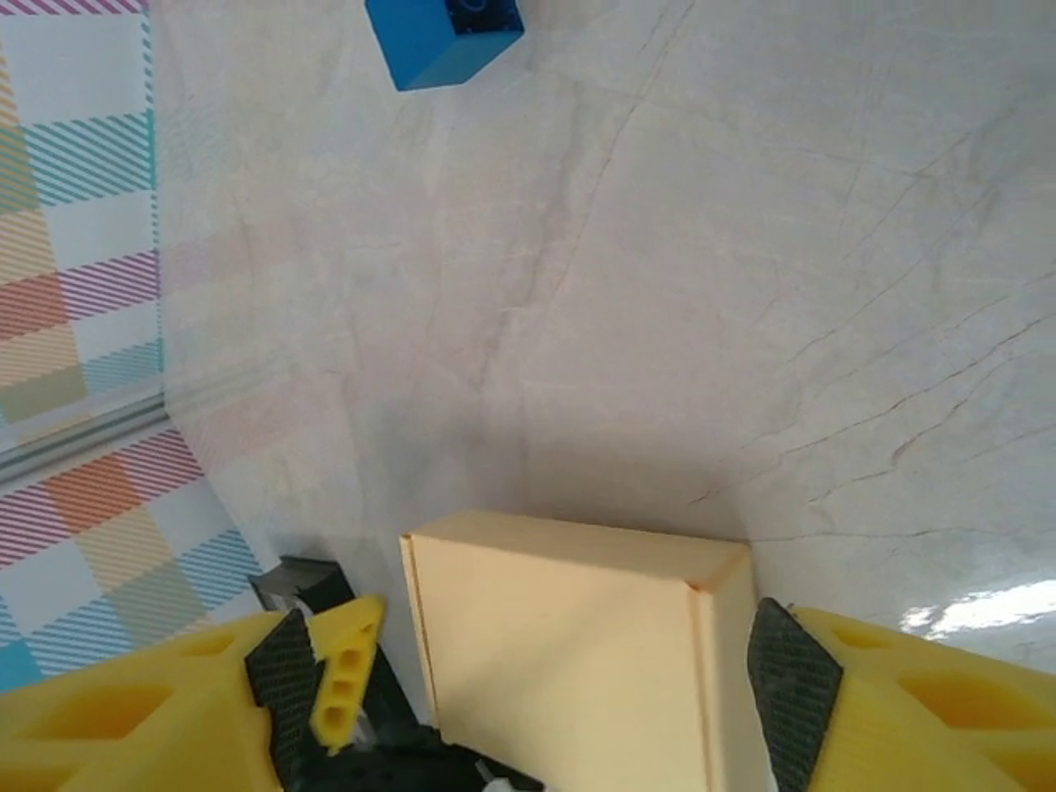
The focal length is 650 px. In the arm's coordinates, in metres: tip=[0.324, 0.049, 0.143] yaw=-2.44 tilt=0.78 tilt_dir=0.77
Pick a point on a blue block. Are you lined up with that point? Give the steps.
Blue block: at (438, 42)
Where the gripper would land if lowered straight down: (875, 350)
Error right in the image ≈ -0.138 m
Error up in the image ≈ 0.076 m
Image right, in the arm's axes = (cos(yaw), sin(yaw)) = (cos(-2.44), sin(-2.44)) = (-0.764, -0.645)
Image up, in the arm's axes = (-sin(yaw), cos(yaw)) = (0.645, -0.764)
Move = error right × image right + error up × image up = -0.138 × (-0.764, -0.645) + 0.076 × (0.645, -0.764) = (0.154, 0.031) m
Goal = tip + move = (0.324, 0.049) + (0.154, 0.031) = (0.478, 0.080) m
Length of the move = √(0.154² + 0.031²) = 0.157 m
Lined up (within 0.02 m)? 0.157 ≥ 0.02, so no
